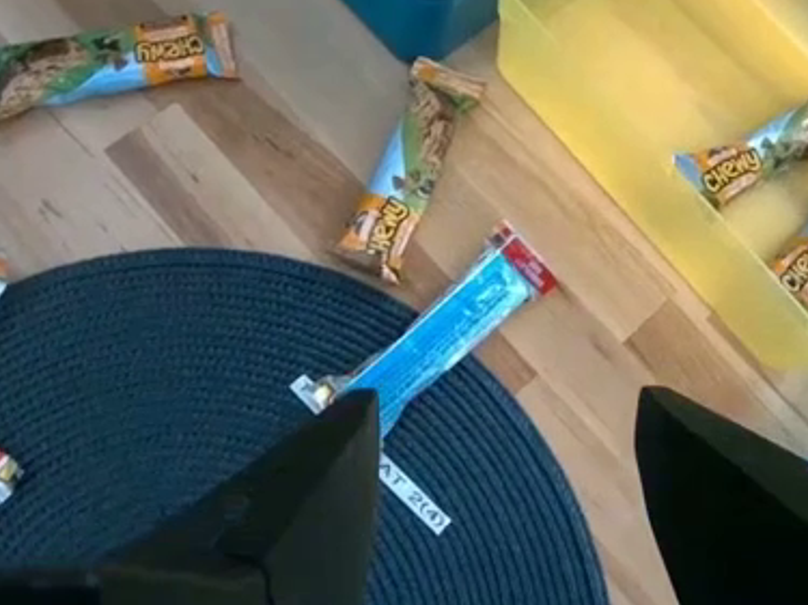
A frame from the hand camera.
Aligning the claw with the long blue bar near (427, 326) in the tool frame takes 1.7 centimetres to the left and 7.2 centimetres down.
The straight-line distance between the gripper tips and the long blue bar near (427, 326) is 21.3 centimetres.
